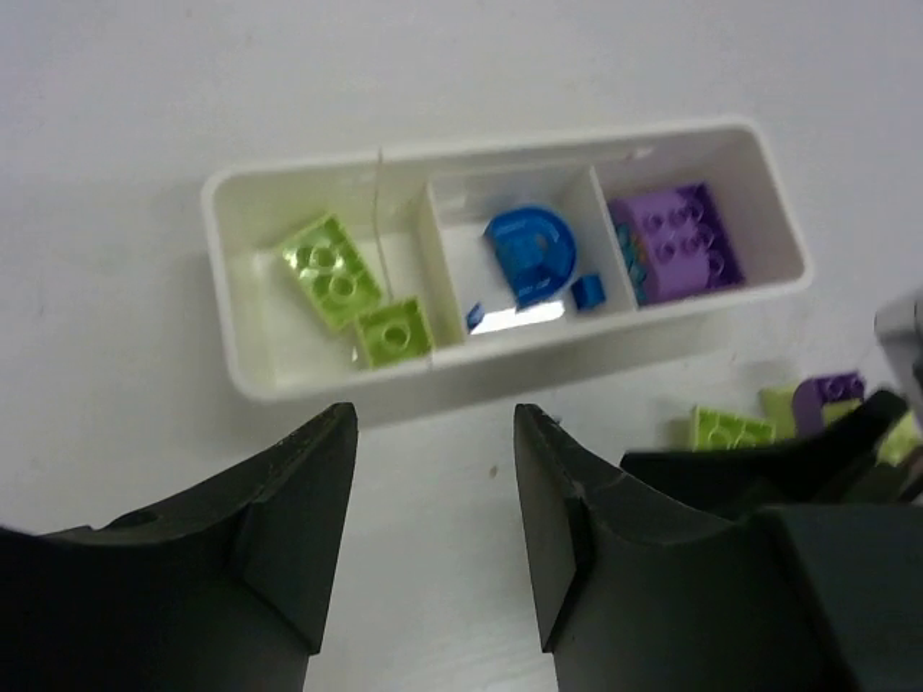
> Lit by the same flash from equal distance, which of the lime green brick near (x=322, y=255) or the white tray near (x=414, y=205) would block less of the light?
the lime green brick
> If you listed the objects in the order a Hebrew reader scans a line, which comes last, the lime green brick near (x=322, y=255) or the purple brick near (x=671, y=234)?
the lime green brick
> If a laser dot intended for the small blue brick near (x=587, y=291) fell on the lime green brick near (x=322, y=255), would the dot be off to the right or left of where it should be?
left
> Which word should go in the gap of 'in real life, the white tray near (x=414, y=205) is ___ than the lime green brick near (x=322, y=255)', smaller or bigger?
bigger
